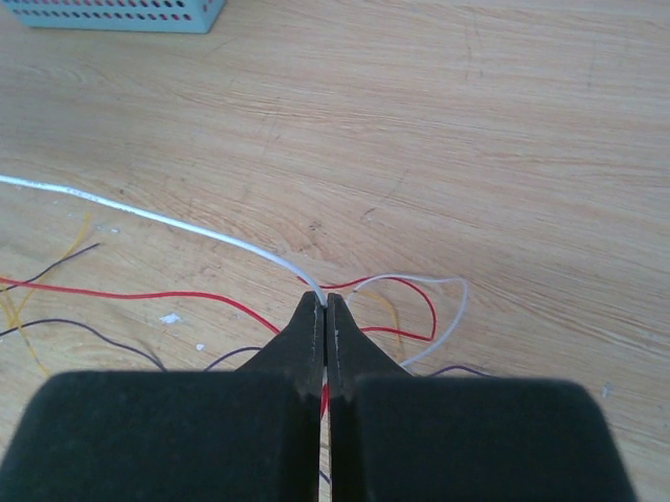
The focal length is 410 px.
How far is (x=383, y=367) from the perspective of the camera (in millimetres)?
82

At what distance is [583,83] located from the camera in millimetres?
345

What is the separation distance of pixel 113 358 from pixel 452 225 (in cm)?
27.2

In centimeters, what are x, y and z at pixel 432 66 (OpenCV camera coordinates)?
(8.9, -17.4, 38.1)

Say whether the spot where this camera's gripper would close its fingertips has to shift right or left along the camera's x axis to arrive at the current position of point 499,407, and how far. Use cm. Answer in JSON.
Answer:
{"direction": "right", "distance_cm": 1.9}

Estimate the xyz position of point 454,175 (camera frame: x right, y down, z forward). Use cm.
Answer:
(9.3, -6.2, 32.6)

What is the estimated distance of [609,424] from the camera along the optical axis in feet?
0.773

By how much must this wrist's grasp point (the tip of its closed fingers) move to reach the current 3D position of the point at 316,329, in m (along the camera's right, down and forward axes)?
(0.000, 0.001, -0.044)

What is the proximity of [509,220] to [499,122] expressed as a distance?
93 millimetres

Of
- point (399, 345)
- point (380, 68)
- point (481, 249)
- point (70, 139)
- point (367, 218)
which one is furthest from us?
point (70, 139)

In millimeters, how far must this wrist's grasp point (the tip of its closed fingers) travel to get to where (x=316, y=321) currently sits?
38

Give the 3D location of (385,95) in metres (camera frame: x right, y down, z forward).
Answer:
(0.044, -0.144, 0.374)

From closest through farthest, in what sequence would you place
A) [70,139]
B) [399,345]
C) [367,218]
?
[399,345], [367,218], [70,139]

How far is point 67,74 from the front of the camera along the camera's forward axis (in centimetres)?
46.5

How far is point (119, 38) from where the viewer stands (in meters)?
0.479

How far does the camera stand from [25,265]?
35.5 centimetres

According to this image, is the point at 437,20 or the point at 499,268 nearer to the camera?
the point at 499,268

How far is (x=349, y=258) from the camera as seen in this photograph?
0.309 meters

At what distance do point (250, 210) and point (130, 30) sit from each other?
12.45 inches

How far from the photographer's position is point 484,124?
34.2cm

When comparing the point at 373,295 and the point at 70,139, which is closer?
the point at 373,295

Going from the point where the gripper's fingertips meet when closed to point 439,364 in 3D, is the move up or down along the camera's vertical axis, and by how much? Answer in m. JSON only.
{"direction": "down", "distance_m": 0.054}

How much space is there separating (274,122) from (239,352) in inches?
8.37

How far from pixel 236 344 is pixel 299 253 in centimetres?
8.2

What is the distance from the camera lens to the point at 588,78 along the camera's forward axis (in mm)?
346

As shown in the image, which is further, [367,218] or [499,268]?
[367,218]
